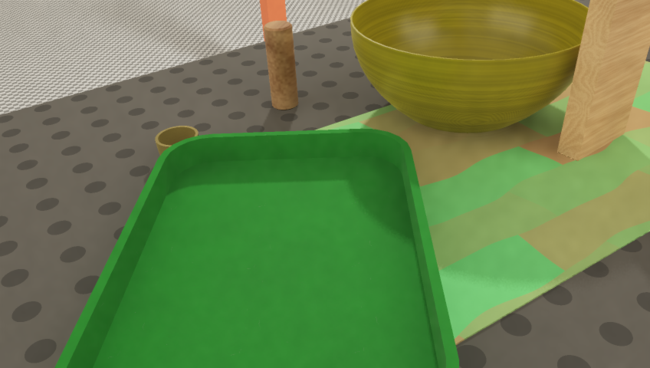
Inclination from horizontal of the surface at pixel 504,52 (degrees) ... 50
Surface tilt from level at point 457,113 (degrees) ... 57
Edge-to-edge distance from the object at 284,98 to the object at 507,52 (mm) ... 47
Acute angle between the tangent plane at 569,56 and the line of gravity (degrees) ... 2
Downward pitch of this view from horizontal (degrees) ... 34
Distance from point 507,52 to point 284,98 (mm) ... 204
